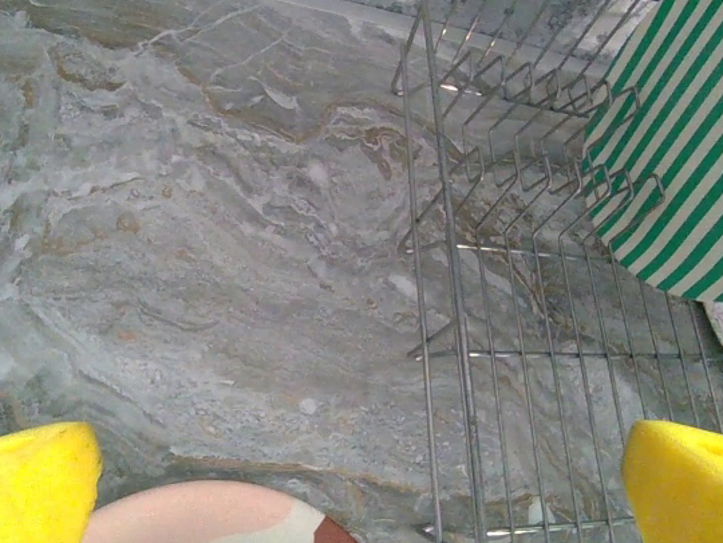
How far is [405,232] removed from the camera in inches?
16.08

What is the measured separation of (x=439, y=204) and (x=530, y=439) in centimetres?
19.0

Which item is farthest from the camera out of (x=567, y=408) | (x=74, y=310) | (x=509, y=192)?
(x=509, y=192)

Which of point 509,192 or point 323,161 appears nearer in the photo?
point 323,161

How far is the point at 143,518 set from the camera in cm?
28.5

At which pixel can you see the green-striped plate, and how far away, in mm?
[695,133], 373 mm

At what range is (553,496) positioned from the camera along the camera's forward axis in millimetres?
376

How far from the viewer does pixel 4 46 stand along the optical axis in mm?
351

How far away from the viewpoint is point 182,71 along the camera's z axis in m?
0.390

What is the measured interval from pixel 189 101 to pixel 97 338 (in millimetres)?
184

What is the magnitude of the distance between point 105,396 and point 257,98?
0.240 m

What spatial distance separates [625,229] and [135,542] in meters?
0.409

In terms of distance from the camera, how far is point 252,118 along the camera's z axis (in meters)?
0.397

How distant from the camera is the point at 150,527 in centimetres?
28.6

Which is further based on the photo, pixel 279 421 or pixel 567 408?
pixel 567 408

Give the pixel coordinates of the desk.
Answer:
(186, 200)

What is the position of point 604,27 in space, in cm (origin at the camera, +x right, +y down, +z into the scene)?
(25.5, -25.5, 54.1)

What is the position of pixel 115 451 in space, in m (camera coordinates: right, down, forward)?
(-0.139, 0.101, 0.296)

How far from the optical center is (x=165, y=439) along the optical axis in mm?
306
